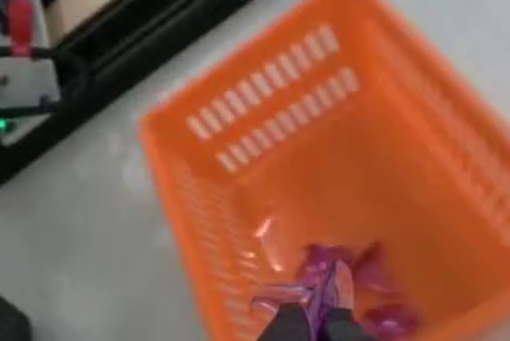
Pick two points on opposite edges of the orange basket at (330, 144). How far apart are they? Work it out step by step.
Physical size ≈ 11.4 cm
Edges: (202, 308), (485, 104)
Size in pixels = √((485 - 202)² + (308 - 104)²) = 349 px
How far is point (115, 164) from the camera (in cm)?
32.3
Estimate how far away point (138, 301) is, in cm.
27.0
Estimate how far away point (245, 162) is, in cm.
26.0
